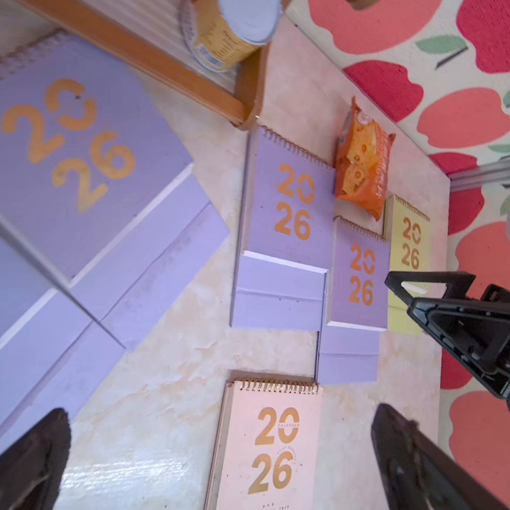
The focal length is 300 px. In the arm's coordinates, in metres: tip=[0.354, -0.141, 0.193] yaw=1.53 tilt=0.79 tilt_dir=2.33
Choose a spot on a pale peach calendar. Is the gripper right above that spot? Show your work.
Pale peach calendar: pixel (267, 435)
Going straight down, the gripper lands at: (89, 331)
Offset right in the picture ≈ 0.192 m
Offset up in the picture ≈ -0.128 m
Picture right, in the arm's axes = (cos(yaw), sin(yaw)) = (cos(1.53), sin(1.53)) = (0.041, 0.999)
Picture up, in the arm's axes = (-sin(yaw), cos(yaw)) = (-0.999, 0.041)
Move = offset right × picture right + offset up × picture up = 0.192 × (0.041, 0.999) + (-0.128) × (-0.999, 0.041) = (0.136, 0.187) m
Target = tip + move = (0.354, -0.141) + (0.136, 0.187) = (0.490, 0.046) m
Length of the move = √(0.136² + 0.187²) = 0.231 m
Lined up (within 0.02 m)? 0.231 ≥ 0.02, so no
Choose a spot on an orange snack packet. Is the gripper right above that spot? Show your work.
Orange snack packet: pixel (365, 142)
Going straight down, the gripper lands at: (89, 331)
Offset right in the picture ≈ 0.339 m
Offset up in the picture ≈ 0.211 m
Picture right, in the arm's axes = (cos(yaw), sin(yaw)) = (cos(1.53), sin(1.53)) = (0.041, 0.999)
Picture up, in the arm's axes = (-sin(yaw), cos(yaw)) = (-0.999, 0.041)
Move = offset right × picture right + offset up × picture up = 0.339 × (0.041, 0.999) + 0.211 × (-0.999, 0.041) = (-0.197, 0.347) m
Target = tip + move = (0.354, -0.141) + (-0.197, 0.347) = (0.157, 0.206) m
Length of the move = √((-0.197)² + 0.347²) = 0.399 m
Lined up (within 0.02 m)? 0.399 ≥ 0.02, so no
